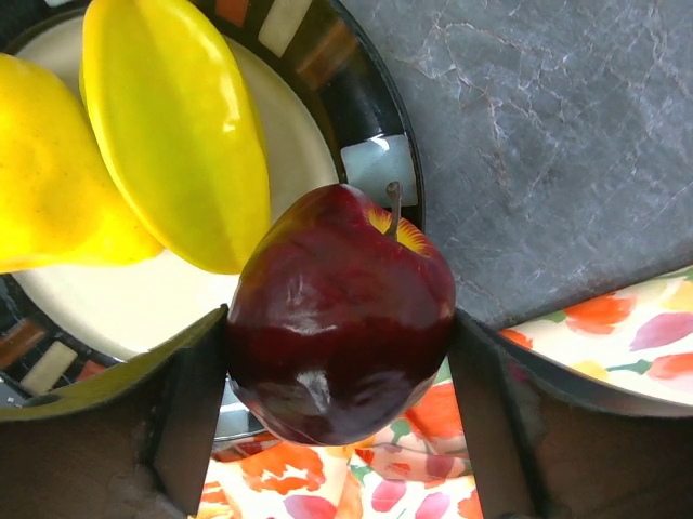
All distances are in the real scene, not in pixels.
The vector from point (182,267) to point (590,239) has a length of 18.6 cm.
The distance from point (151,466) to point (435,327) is 7.8 cm.
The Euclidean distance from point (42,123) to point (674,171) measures 23.9 cm.
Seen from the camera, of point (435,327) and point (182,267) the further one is point (182,267).
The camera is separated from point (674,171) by 17.8 cm.
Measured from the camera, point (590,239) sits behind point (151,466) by 10.6 cm.
